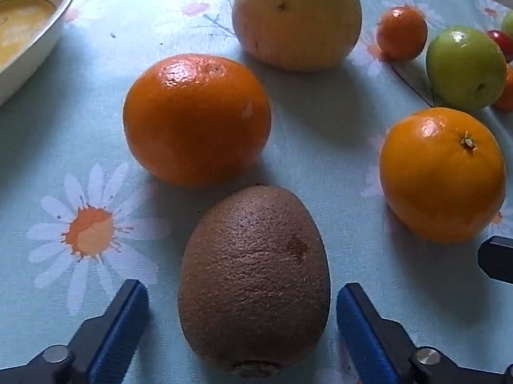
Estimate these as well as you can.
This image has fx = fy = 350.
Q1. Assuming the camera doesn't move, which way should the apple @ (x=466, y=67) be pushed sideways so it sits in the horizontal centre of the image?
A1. Left.

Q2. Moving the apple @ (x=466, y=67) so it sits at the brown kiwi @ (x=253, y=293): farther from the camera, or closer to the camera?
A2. Closer.

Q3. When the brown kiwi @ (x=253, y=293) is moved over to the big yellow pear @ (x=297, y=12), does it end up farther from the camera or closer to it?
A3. Farther.

